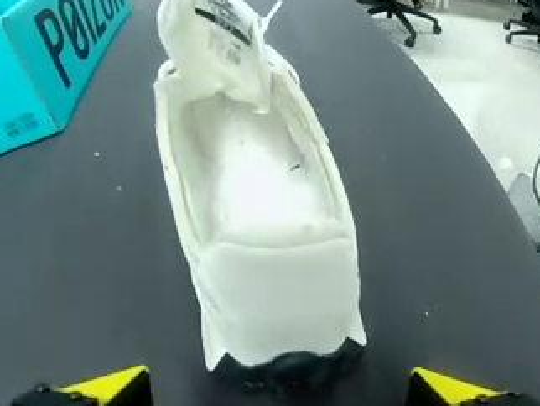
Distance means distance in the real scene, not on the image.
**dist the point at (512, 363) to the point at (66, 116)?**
0.474 metres

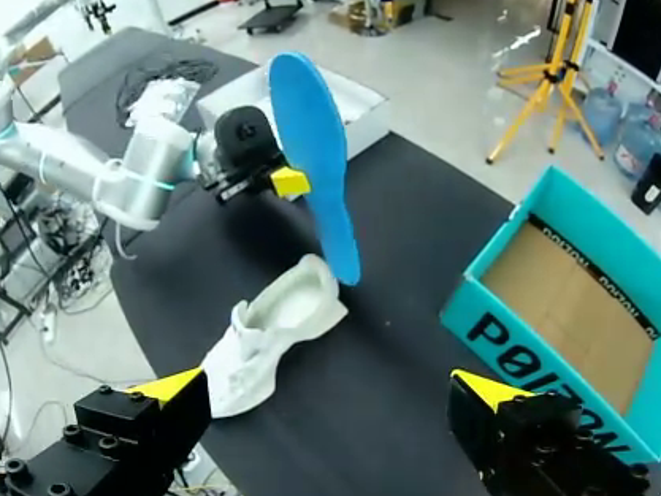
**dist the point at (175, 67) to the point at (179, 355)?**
1.159 metres

